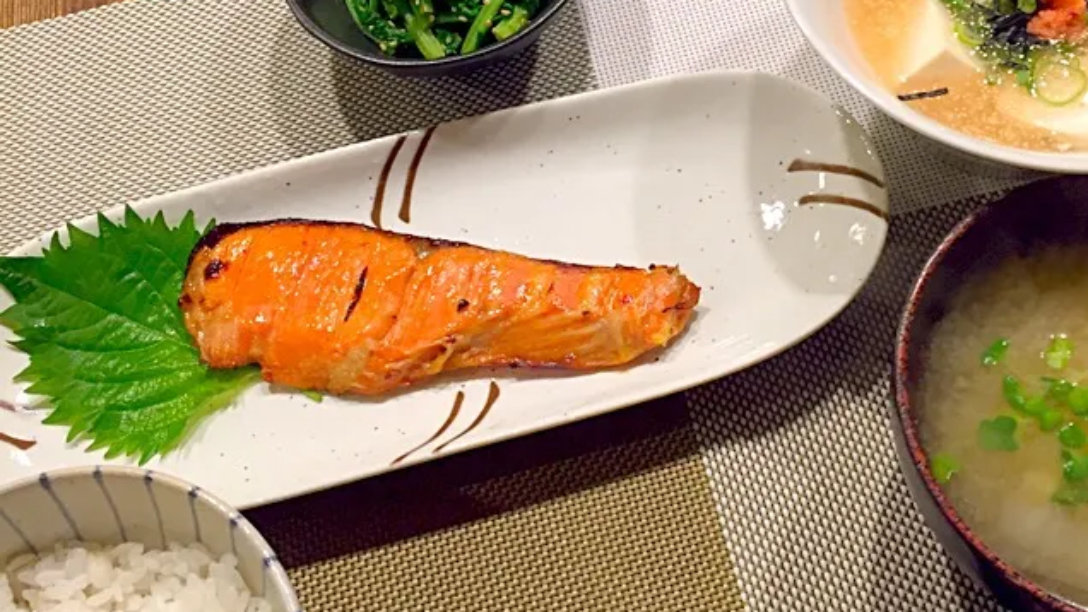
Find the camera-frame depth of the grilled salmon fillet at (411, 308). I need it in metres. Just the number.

0.49

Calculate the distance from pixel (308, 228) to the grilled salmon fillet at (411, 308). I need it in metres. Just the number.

0.04

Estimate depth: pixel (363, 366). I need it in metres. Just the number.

0.48

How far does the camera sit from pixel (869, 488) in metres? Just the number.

0.48

